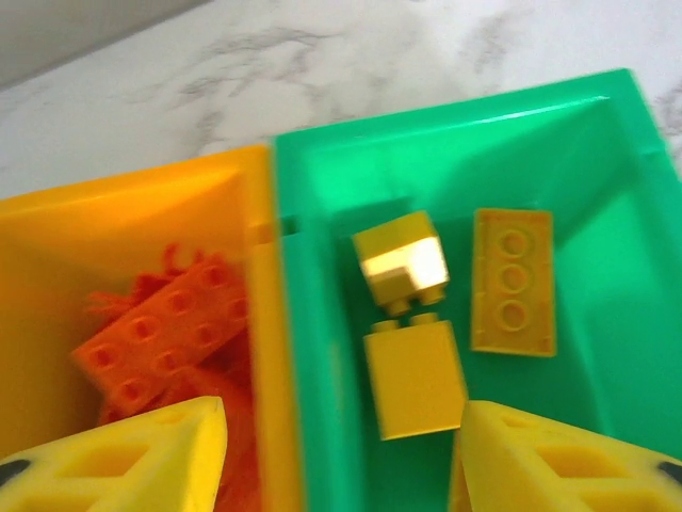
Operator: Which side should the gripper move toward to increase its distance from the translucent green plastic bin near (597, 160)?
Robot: left
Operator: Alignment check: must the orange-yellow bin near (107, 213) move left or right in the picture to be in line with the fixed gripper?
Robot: right
